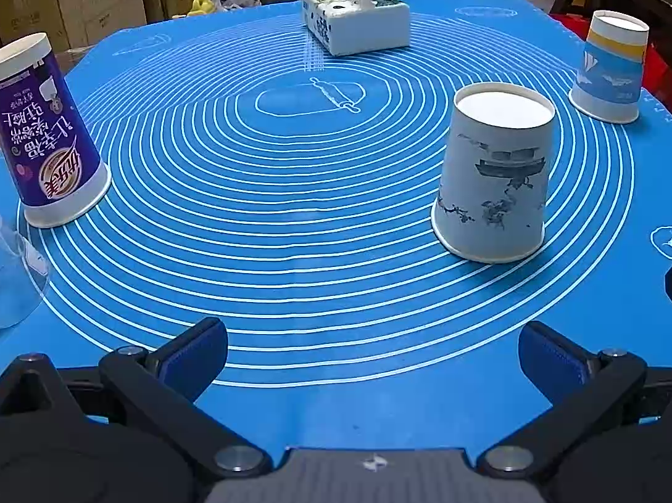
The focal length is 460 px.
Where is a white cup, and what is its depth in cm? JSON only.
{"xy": [493, 175], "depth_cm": 21.3}
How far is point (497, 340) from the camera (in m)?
0.205
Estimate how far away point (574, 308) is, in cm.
21.6
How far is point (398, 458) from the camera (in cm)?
6.1
